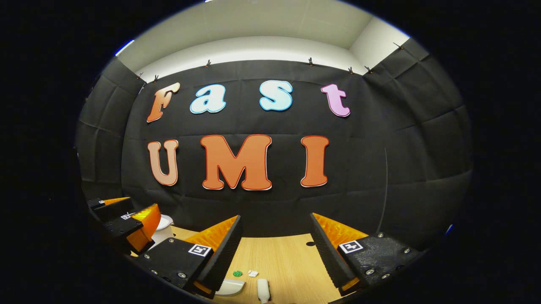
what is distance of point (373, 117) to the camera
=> about 88.8 centimetres
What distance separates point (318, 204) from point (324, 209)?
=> about 6.6 centimetres
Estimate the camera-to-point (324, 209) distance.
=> about 79.3 centimetres
